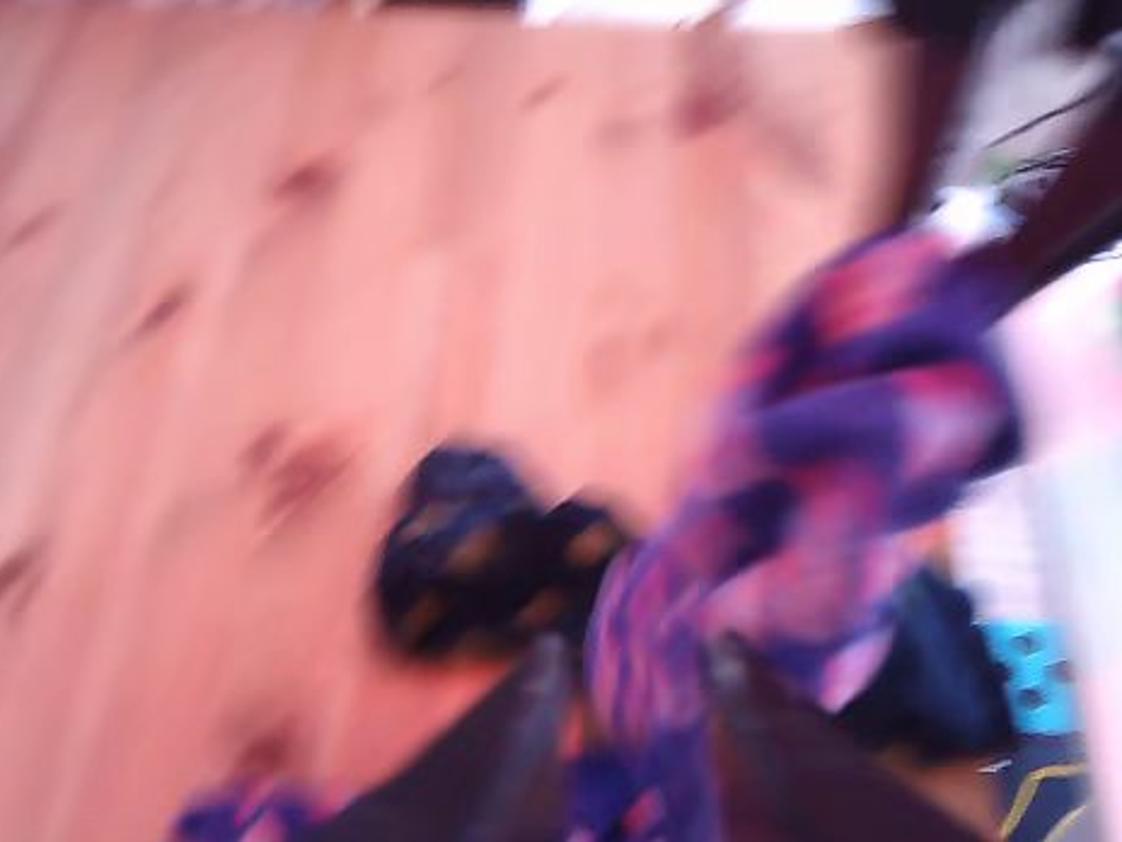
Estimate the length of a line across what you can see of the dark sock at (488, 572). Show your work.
Physical size ≈ 7.6 cm
Endpoints: (449, 654), (528, 491)
Size in pixels = √((528 − 449)² + (654 − 491)²) = 181 px
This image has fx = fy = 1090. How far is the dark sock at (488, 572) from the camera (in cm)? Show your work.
Distance = focal length × physical size / size in pixels = 1090 × 7.6 / 181 = 45.8 cm
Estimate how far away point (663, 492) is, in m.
0.513
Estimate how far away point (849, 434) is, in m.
0.150
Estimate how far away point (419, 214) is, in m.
0.607
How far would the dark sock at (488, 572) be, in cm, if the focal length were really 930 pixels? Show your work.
Distance = focal length × physical size / size in pixels = 930 × 7.6 / 181 = 39.0 cm
